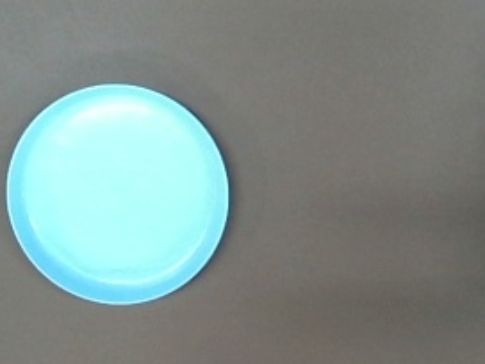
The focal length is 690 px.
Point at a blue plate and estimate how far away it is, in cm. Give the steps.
Pixel: (116, 173)
Endpoints: (117, 84), (117, 304)
Size in the image = 304 - 84 = 220 px
Physical size ~ 18.6 cm
Depth = focal length * physical size / size in the image = 690 * 18.6 / 220 = 58.3 cm
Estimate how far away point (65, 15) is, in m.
0.57
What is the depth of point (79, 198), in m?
0.59
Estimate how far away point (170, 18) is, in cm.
57.5
